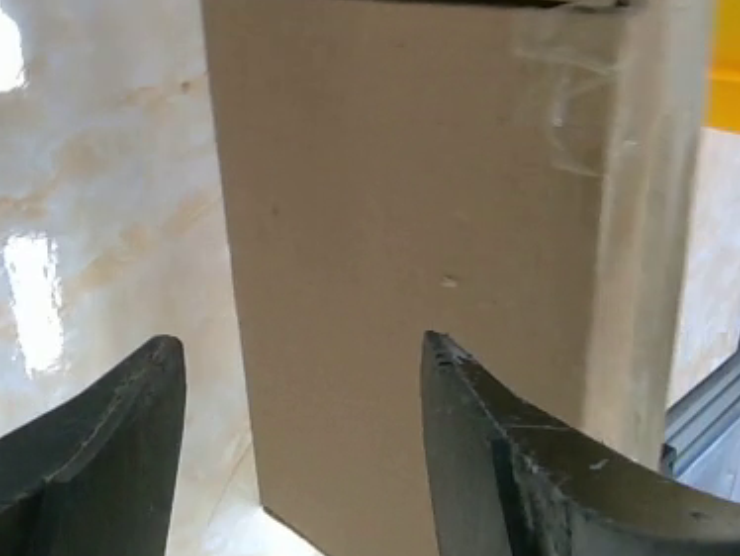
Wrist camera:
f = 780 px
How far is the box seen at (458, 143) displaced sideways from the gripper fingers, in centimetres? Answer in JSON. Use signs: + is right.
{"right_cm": 3.4}
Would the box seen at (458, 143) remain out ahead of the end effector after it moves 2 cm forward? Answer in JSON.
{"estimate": true}
